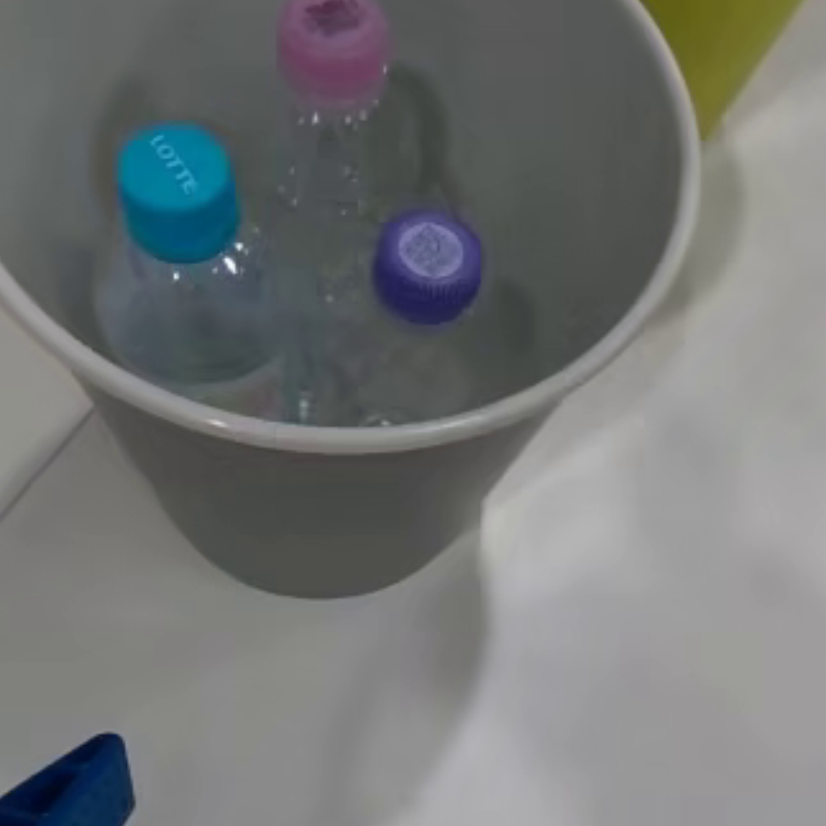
The purple screw cap measures 31 millimeters across.
Seen from the camera, the blue-capped bottle at 177,193 lies at a depth of 273 millimeters.
The distance between the lens and the pink-capped bottle at 333,42 is 295 millimeters.
